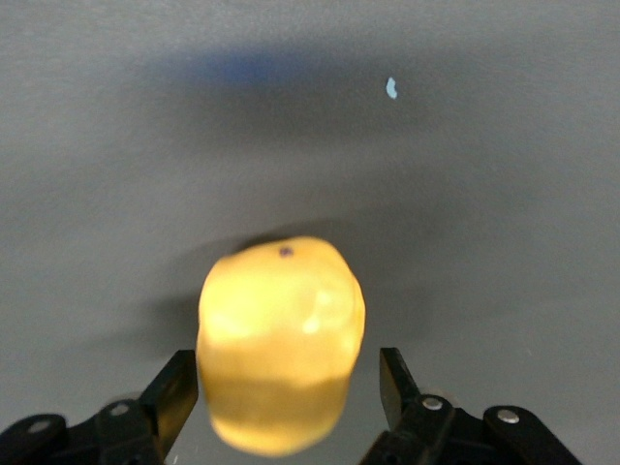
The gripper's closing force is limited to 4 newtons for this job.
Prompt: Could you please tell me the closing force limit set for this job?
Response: The closing force limit is 4 newtons.

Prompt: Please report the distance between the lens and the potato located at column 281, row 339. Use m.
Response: 0.11

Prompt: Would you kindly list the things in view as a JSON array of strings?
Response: ["lumpy yellow potato-like object", "black gripper jaws", "small light blue speck", "grey surface"]

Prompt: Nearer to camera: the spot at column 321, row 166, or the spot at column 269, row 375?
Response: spot at column 269, row 375

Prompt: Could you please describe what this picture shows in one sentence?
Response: A rounded, lumpy yellow object sits on a grey surface between the two black jaws of a gripper.

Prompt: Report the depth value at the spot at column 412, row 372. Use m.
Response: 0.20

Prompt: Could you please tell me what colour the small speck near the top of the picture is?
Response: Light blue

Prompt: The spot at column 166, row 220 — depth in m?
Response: 0.14

